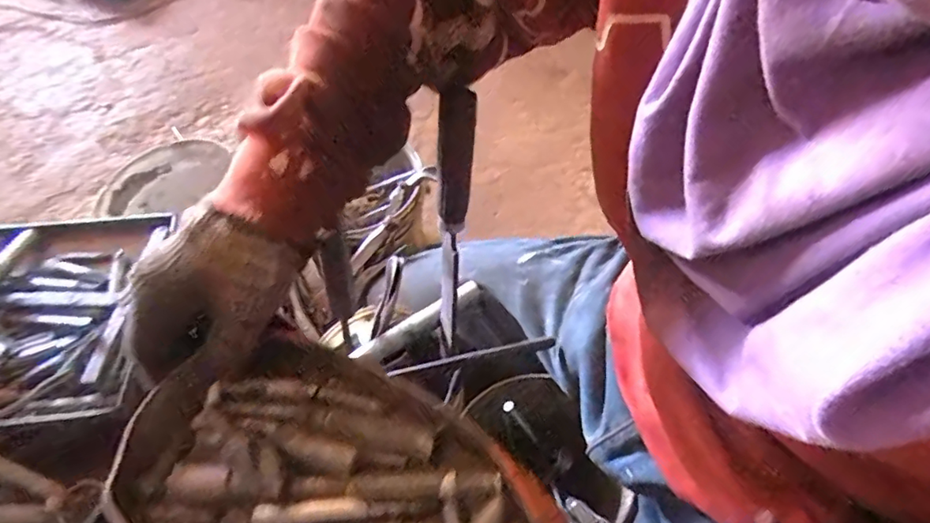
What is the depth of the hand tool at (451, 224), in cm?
49.8
